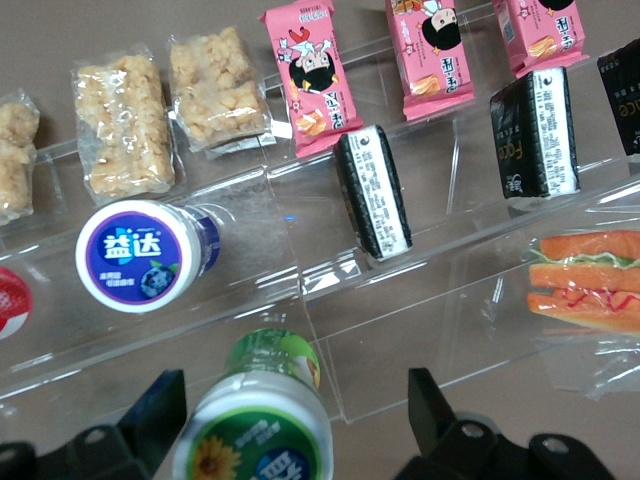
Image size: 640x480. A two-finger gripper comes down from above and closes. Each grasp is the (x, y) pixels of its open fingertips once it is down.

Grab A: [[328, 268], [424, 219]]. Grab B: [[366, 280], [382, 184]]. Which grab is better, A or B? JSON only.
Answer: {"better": "A", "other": "finger_hits_object"}

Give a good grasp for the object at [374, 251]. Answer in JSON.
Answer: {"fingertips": [[328, 249], [419, 217]]}

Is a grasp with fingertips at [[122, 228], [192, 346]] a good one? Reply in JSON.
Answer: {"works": false, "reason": "finger_hits_object"}

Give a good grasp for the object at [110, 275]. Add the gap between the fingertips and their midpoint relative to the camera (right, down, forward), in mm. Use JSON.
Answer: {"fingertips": [[138, 184], [175, 318]], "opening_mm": 77, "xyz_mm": [-93, 6, 213]}

